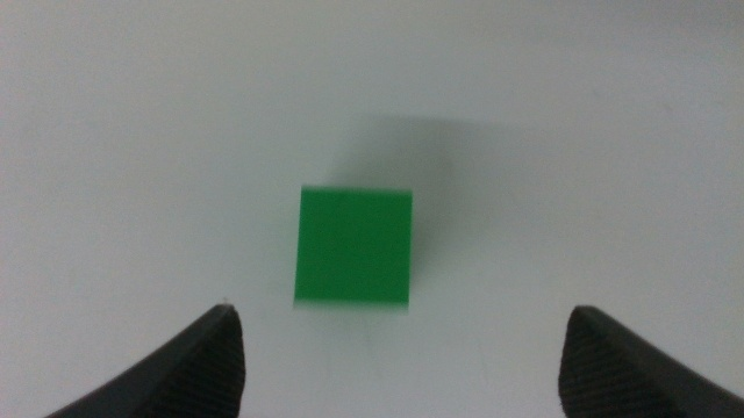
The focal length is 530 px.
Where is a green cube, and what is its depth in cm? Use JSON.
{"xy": [355, 220], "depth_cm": 23.2}
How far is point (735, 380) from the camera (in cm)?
27.6
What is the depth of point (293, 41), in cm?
28.4
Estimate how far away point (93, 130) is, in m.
0.275
